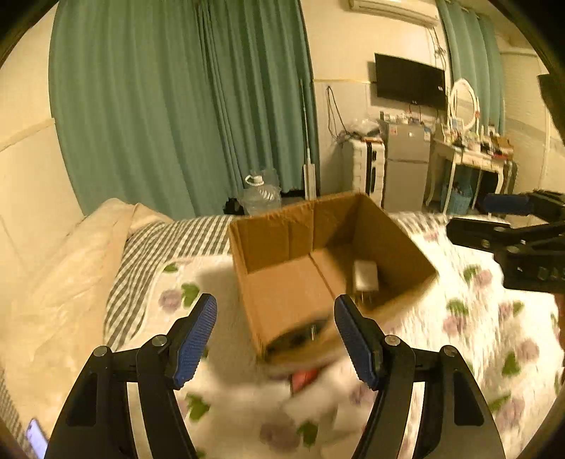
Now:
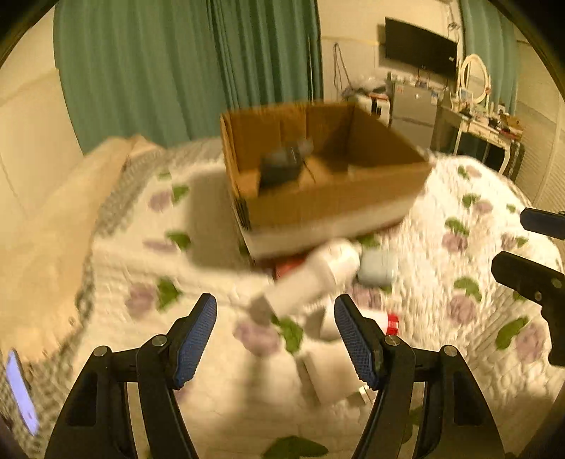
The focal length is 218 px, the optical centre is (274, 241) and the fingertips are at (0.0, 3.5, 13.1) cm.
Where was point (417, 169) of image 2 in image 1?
[425, 284]
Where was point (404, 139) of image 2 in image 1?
[413, 238]
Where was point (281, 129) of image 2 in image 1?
[290, 231]
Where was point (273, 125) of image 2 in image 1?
[282, 228]
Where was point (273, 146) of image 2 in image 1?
[281, 246]
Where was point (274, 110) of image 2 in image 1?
[282, 212]
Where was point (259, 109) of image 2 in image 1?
[266, 211]
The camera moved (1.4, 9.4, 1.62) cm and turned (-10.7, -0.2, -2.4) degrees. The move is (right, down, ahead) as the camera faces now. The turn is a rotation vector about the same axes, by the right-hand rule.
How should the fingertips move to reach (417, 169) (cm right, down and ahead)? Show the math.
Match in image 1: (425, 284)
Lens distortion: too large to triangulate
Estimated depth ≈ 17.9 cm
Right of the camera ≈ 14.7 cm
Down from the camera ≈ -7.4 cm
Offset = (right, down, depth) - fingertips = (14.7, -7.4, 17.9) - (0.0, 3.5, 13.1) = (14.7, -10.9, 4.8) cm
Between the fingers? no
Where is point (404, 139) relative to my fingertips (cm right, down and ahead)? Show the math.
Match in image 1: (413, 238)
Lens distortion: too large to triangulate
Estimated depth ≈ 21.9 cm
Right of the camera ≈ 16.7 cm
Down from the camera ≈ -13.1 cm
Offset = (right, down, depth) - fingertips = (16.7, -13.1, 21.9) - (0.0, 3.5, 13.1) = (16.7, -16.6, 8.8) cm
Between the fingers? no
